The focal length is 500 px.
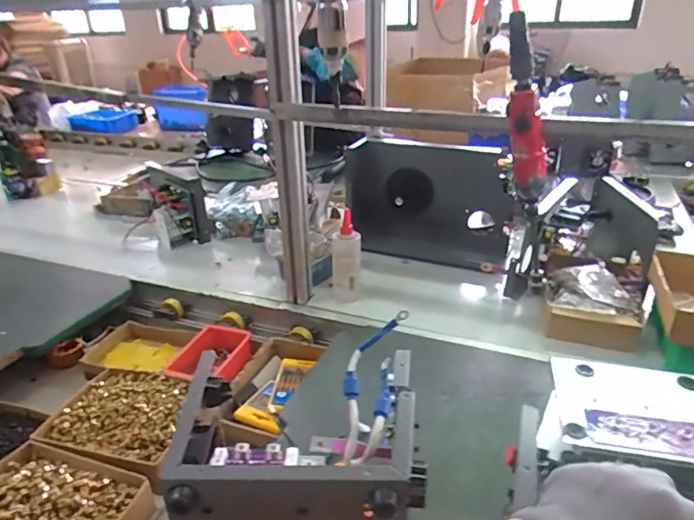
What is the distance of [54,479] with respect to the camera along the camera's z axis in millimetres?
646

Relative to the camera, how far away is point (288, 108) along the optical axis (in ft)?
2.601

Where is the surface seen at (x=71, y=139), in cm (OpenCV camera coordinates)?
(-136.9, -60.1, 250.5)

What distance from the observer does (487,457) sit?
0.623m

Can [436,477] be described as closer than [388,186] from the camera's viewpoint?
Yes

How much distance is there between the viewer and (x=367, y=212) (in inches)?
43.47

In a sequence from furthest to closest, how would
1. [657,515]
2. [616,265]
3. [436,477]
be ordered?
[616,265] > [436,477] > [657,515]

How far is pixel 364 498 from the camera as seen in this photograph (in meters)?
0.416

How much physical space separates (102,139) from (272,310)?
1836 millimetres

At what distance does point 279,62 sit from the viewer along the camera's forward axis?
2.620 feet

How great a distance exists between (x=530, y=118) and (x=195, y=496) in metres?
0.557

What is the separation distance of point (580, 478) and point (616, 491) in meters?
0.023

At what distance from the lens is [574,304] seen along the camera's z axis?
0.829 meters

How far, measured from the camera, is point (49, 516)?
0.598 meters

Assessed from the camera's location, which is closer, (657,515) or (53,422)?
(657,515)

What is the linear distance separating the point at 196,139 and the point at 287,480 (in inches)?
80.33

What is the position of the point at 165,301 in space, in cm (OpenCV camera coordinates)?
(-36.6, 8.4, 101.8)

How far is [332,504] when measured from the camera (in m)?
0.421

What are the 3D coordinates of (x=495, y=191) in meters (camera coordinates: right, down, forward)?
(0.325, -0.150, 1.104)

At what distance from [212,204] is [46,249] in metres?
0.419

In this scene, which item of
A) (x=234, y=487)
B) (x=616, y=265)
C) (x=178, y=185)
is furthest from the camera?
(x=178, y=185)

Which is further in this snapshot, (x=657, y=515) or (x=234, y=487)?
(x=234, y=487)

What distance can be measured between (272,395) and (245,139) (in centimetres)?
154.8
